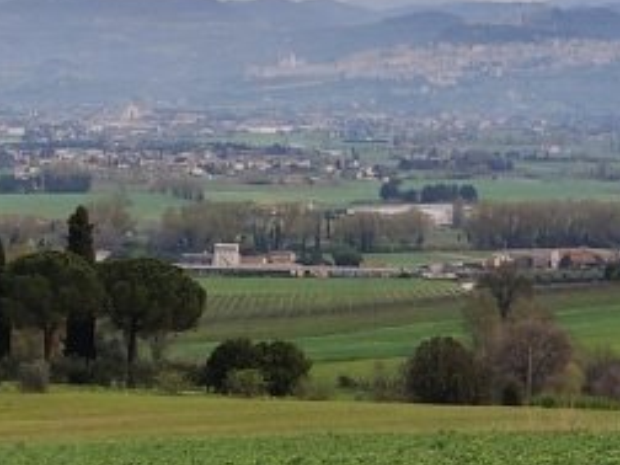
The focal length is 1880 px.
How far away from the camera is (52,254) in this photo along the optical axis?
66.9m

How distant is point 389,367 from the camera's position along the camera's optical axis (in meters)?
70.7

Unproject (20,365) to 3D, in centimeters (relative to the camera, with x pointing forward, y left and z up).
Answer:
(6018, 931, -430)

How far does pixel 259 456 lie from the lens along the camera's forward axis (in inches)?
1254

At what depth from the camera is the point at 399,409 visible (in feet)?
161

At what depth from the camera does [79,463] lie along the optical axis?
104ft

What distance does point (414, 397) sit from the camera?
5877 centimetres

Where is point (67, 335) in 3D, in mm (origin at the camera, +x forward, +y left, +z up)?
(68401, 8854, -3793)

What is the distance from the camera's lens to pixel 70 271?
215ft

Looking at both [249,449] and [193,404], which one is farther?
[193,404]

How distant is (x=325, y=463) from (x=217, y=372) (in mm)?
31061

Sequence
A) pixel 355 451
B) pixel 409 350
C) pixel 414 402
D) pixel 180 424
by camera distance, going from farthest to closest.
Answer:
pixel 409 350, pixel 414 402, pixel 180 424, pixel 355 451

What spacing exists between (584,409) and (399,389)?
891 centimetres

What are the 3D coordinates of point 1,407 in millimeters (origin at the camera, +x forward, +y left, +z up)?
(51320, 8481, -4818)

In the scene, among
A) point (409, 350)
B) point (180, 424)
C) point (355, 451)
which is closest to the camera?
point (355, 451)

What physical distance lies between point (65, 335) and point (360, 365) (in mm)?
11557

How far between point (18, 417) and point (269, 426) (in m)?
8.14

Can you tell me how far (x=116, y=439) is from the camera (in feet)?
136

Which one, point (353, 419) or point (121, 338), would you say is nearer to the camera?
point (353, 419)

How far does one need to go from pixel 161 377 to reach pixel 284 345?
15.9 ft

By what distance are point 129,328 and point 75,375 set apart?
16.2 feet

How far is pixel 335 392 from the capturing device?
61916mm

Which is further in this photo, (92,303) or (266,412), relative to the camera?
(92,303)
